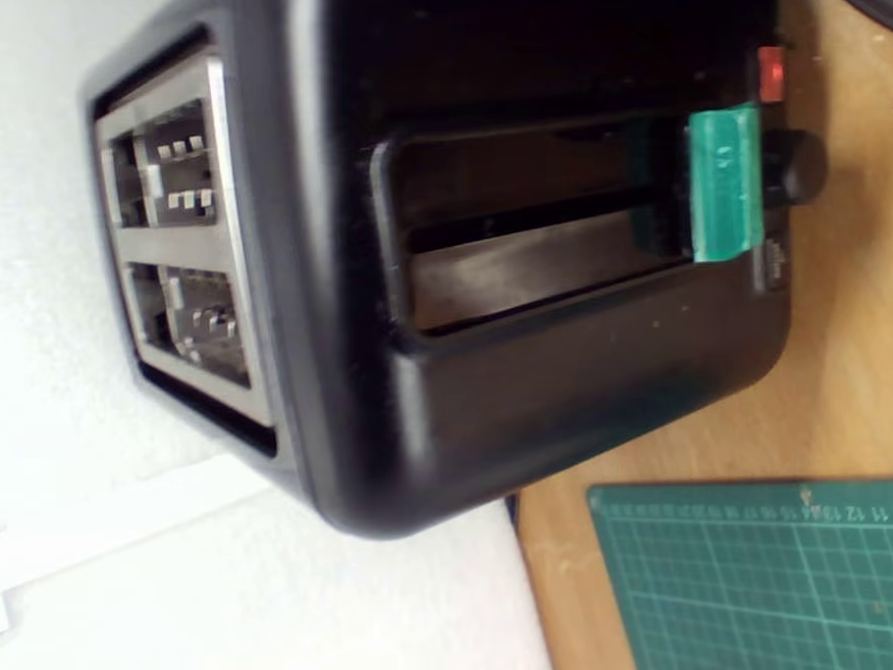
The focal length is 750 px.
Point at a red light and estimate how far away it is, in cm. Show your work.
Pixel: (771, 74)
Opposite edges: (771, 46), (771, 102)
Span in the image = 102 - 46 = 56 px
Actual span ≈ 2.5 cm
Depth = focal length × actual span / span in the image = 750 × 2.5 / 56 = 33.5 cm
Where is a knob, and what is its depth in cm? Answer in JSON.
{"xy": [797, 167], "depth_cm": 32.7}
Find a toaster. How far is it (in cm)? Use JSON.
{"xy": [465, 241], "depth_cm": 25.5}
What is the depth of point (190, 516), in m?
0.507
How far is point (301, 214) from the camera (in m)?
0.238
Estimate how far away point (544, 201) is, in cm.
27.3
